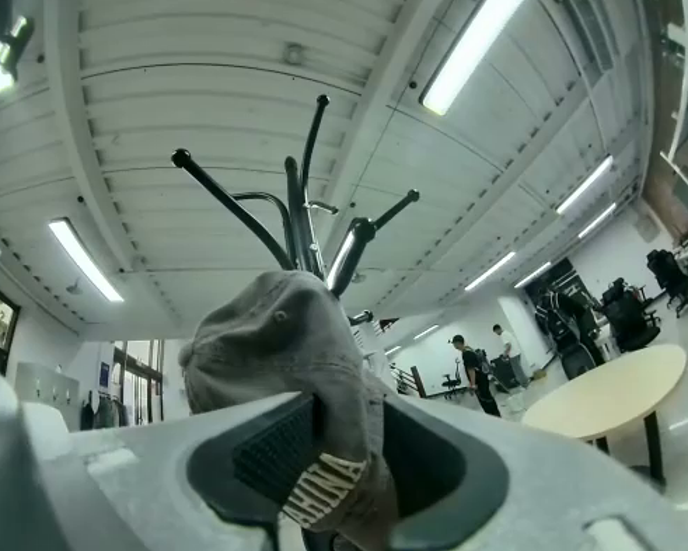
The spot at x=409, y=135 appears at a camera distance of 5.2 ft.
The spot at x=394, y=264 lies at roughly 10.7 ft from the camera.
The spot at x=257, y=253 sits 7.6 ft from the camera.
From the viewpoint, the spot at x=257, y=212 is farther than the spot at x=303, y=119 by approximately 1.8 ft.
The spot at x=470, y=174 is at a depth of 6.7 ft.
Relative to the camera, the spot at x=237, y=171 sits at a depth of 4.9 ft.
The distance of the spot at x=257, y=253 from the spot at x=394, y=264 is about 6.6 ft.
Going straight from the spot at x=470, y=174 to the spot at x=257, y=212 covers 7.4 ft.
